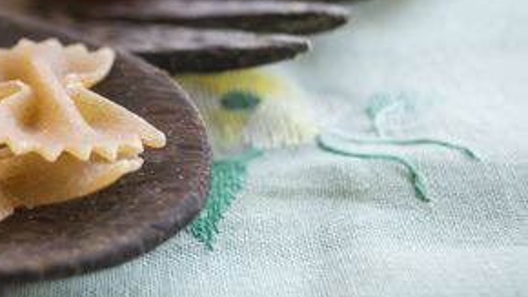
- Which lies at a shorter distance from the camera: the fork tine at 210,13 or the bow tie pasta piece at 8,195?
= bow tie pasta piece
